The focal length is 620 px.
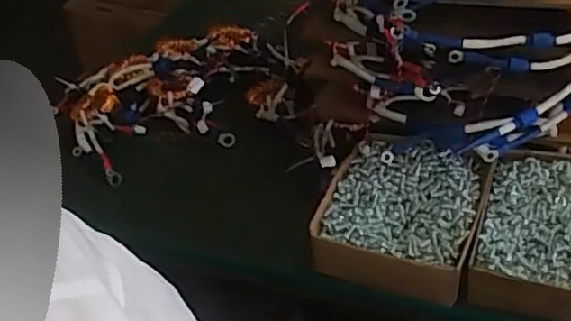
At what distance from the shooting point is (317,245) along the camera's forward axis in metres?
0.556

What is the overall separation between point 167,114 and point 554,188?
46.5cm

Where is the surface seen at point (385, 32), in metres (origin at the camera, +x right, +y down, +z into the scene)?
(0.092, -0.117, 0.561)

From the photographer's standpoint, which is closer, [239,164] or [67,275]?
[67,275]

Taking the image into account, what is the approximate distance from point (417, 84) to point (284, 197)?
0.202 meters

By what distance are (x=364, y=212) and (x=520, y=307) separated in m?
0.161

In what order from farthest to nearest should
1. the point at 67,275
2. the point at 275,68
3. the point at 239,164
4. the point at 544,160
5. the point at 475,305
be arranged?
the point at 275,68
the point at 239,164
the point at 544,160
the point at 475,305
the point at 67,275

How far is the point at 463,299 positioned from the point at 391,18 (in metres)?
0.252

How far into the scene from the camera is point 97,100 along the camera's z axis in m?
0.795

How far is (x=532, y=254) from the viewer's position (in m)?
0.522

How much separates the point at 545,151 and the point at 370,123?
0.180m

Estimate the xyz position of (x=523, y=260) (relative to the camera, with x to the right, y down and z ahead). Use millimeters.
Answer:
(204, 85, 520)

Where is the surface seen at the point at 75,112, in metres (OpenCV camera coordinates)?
(-0.259, -0.060, 0.792)

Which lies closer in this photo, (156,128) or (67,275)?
(67,275)

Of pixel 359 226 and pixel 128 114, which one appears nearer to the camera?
pixel 359 226

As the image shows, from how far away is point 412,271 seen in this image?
0.524m

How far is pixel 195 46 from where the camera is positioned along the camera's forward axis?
0.871 m

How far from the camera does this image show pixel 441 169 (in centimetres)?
60.3

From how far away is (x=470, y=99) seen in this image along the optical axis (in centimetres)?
62.6

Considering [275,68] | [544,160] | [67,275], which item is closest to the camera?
[67,275]

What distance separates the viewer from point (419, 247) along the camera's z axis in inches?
21.27

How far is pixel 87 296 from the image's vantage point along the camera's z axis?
0.291 meters

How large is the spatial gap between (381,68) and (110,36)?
3.322 ft
